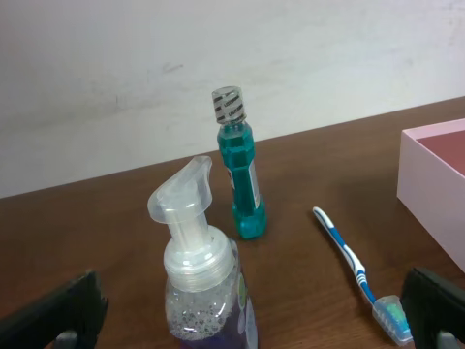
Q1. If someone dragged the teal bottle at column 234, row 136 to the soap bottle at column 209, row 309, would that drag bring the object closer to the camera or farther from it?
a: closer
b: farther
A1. a

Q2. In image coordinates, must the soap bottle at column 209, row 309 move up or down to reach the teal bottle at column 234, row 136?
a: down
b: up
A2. b

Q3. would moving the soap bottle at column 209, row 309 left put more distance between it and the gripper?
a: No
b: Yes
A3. b

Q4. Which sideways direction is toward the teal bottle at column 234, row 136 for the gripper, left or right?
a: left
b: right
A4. a

